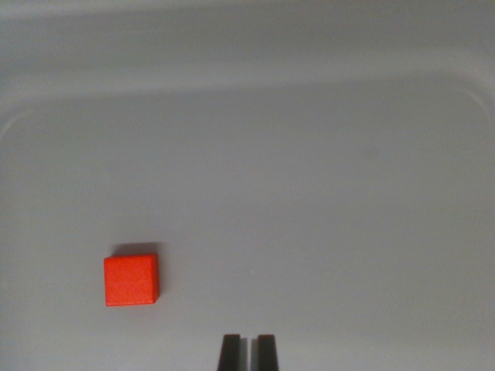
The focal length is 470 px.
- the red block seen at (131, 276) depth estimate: 43.0 cm
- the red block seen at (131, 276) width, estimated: 4.7 cm
